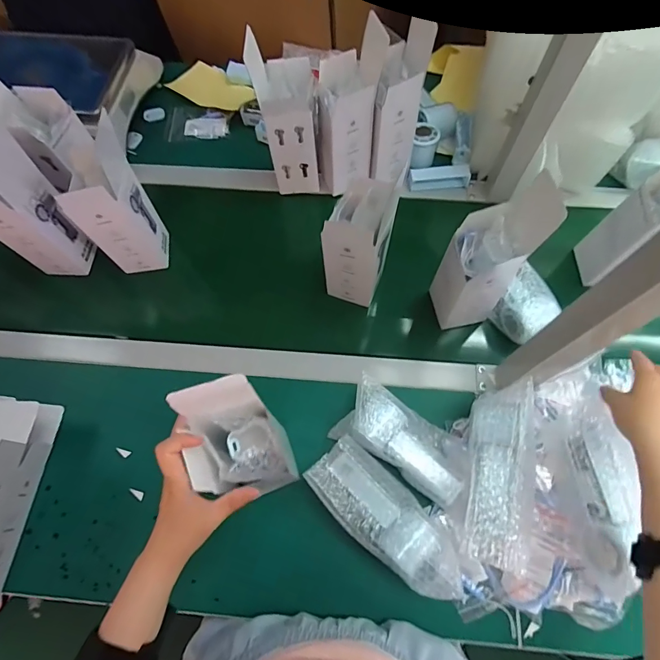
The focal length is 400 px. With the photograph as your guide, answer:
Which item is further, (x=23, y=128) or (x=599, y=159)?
(x=599, y=159)

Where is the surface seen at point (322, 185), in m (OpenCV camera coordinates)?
(-0.013, -0.260, 0.719)

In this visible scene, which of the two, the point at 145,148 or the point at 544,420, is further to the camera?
the point at 145,148

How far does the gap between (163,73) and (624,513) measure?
1052 millimetres

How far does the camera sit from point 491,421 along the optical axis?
48.4 cm

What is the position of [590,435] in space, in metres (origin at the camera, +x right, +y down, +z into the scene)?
(0.304, 0.123, 0.467)

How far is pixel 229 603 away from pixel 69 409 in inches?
13.63

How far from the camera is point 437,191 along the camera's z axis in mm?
716

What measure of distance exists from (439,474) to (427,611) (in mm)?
168

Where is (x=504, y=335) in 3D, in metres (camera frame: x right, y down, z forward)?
(0.269, 0.009, 0.617)

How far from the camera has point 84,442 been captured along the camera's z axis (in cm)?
55.7

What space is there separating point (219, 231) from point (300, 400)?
2.172ft

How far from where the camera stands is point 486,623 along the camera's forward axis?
1.543 feet

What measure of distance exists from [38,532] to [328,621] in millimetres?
390

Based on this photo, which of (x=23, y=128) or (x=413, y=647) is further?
(x=23, y=128)

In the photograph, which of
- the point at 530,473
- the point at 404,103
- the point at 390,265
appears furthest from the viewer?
the point at 390,265

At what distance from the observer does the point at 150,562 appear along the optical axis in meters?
0.358

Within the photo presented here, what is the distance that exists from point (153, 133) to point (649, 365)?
2.847 feet

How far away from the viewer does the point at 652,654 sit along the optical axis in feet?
0.966

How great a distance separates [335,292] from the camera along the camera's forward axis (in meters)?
0.628

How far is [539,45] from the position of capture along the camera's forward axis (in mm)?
503

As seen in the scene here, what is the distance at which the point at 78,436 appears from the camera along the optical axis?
559mm

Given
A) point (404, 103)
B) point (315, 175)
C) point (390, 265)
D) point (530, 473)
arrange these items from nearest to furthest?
point (530, 473), point (404, 103), point (315, 175), point (390, 265)
